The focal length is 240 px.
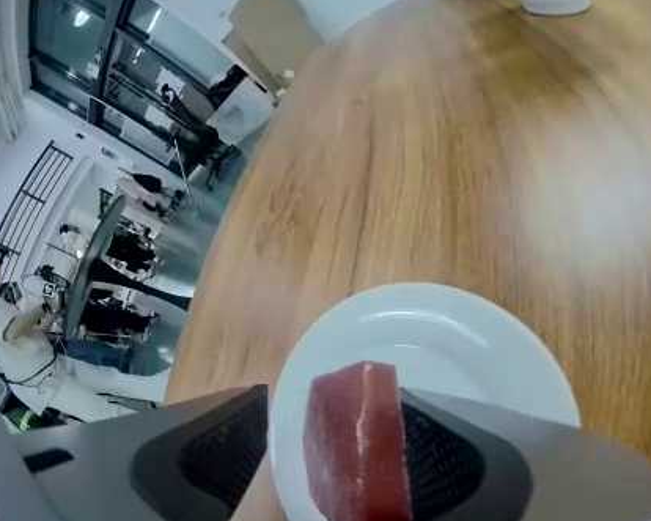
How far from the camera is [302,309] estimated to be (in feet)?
0.596

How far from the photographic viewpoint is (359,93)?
288 millimetres

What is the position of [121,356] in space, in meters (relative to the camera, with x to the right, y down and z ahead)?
(-3.001, 1.355, 2.692)

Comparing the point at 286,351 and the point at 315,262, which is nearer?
the point at 286,351

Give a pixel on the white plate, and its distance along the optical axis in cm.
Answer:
(445, 340), 9.9 cm

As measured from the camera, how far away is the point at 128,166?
429.0cm

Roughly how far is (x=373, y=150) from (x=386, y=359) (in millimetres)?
182

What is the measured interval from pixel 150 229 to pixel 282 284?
5.431 m

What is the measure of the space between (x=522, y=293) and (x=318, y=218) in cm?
17.0

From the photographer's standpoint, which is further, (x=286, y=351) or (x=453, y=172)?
(x=286, y=351)

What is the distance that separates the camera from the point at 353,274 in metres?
0.165

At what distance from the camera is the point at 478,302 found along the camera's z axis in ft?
0.308

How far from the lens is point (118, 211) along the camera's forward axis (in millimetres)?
1061

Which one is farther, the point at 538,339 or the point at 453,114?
the point at 453,114

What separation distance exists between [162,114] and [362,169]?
207.54 inches

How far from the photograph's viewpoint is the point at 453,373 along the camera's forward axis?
0.092 meters

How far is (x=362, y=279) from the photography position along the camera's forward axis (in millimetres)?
158

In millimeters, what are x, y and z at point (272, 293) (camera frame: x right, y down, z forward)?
(-49, 30, 215)
